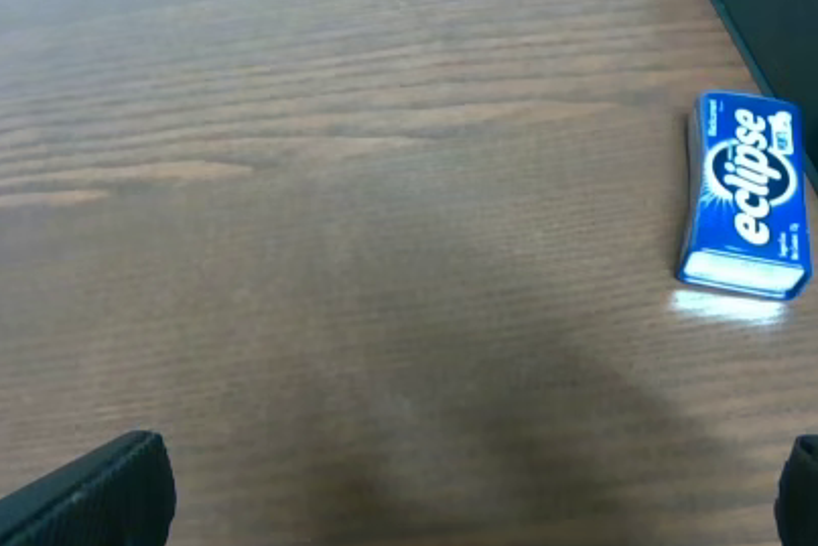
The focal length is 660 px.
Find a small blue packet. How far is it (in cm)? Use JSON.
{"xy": [745, 248], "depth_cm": 21.0}
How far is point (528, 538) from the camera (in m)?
0.183
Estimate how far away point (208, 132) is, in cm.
29.6
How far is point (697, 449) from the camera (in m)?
0.195
